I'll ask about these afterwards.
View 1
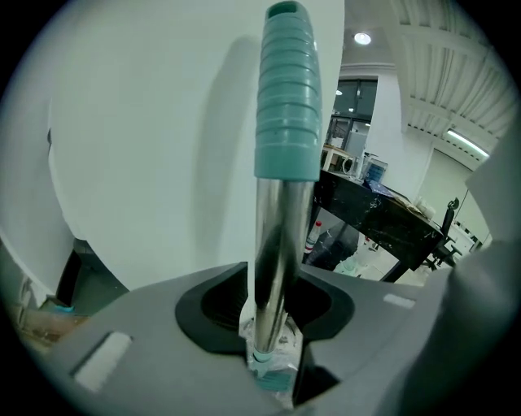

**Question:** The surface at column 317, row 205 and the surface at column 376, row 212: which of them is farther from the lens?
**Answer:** the surface at column 317, row 205

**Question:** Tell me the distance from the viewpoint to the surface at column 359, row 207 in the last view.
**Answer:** 36.4 centimetres

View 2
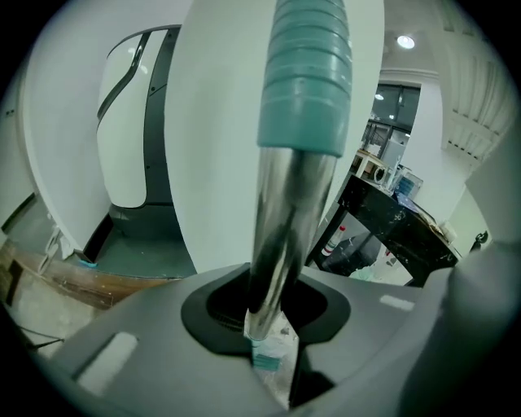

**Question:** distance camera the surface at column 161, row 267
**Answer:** 47.9 centimetres

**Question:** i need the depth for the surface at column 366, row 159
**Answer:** 118.6 centimetres

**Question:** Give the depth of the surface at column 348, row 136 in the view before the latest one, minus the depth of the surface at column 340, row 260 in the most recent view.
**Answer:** 348.4 centimetres

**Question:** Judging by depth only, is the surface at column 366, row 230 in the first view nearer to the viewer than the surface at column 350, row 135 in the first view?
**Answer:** yes

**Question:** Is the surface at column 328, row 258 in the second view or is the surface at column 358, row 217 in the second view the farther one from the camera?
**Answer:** the surface at column 328, row 258 in the second view

